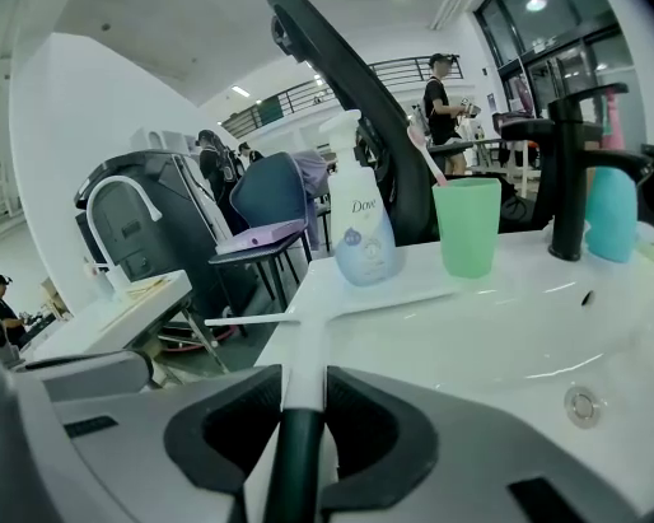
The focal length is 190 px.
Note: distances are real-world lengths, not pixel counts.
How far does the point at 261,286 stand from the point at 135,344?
42.28 inches

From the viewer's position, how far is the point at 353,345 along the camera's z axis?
5.86 inches

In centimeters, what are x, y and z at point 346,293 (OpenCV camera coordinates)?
(2.2, 3.5, 21.0)

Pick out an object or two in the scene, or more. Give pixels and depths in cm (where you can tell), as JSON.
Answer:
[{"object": "teal cup", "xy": [611, 213]}, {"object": "Dove bottle", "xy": [361, 228], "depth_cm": 18.2}, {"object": "black tap", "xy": [563, 169]}, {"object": "green cup", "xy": [468, 223], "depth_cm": 15.9}]

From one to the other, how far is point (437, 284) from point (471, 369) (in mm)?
95

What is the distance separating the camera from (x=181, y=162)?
0.817 meters

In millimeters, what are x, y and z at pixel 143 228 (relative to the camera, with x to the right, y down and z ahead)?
(-773, -157, 608)

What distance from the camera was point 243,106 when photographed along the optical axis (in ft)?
15.244

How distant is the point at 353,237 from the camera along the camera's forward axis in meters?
0.186

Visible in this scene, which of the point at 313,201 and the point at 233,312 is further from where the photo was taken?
the point at 313,201

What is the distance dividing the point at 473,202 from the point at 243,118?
22.452 ft

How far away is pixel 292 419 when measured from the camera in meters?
0.081

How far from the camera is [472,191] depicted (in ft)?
0.474

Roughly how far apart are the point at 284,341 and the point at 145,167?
0.989 m

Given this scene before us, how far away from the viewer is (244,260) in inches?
26.70

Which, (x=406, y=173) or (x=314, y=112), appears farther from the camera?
(x=314, y=112)

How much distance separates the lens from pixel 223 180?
168.2cm

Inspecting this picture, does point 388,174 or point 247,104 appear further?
point 247,104
